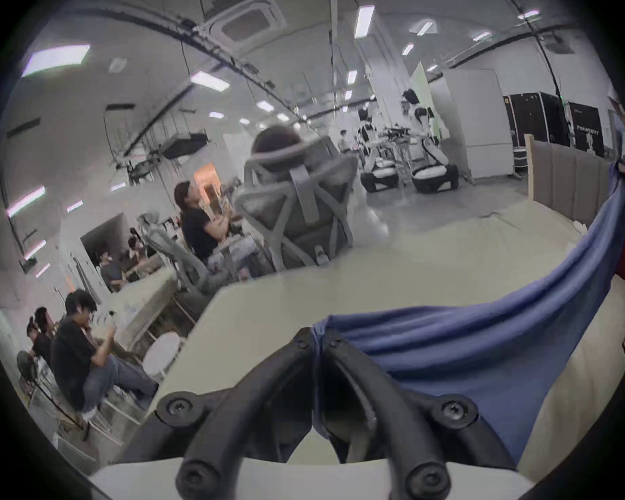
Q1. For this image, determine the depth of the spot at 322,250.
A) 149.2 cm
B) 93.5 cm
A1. B

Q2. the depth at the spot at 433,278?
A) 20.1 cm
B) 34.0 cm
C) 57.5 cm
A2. C

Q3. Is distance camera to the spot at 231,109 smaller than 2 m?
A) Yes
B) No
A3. B

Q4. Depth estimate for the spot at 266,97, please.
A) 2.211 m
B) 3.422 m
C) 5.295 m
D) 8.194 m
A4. C

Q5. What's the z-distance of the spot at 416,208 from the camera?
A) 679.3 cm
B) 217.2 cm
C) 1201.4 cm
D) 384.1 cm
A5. B

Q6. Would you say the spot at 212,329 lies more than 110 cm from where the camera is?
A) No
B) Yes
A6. A

